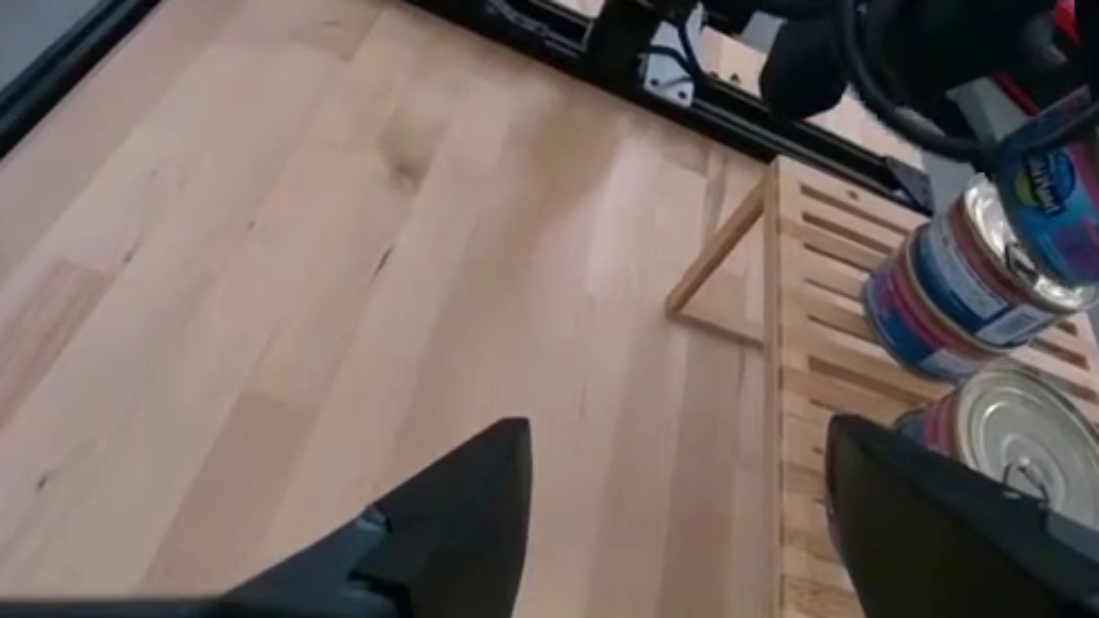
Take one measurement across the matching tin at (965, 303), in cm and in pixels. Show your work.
Physical span ≈ 8.8 cm
Endpoints: (903, 366), (1020, 249)
Apparent span = sqrt((1020 - 903)^2 + (366 - 249)^2) = 165 px
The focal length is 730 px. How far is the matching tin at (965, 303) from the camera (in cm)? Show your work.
Depth = focal length * physical span / apparent span = 730 * 8.8 / 165 = 38.9 cm
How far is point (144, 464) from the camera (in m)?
0.394
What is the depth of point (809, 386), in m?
0.378
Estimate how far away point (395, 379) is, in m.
0.476
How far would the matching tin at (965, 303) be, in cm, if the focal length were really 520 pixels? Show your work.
Depth = focal length * physical span / apparent span = 520 * 8.8 / 165 = 27.7 cm
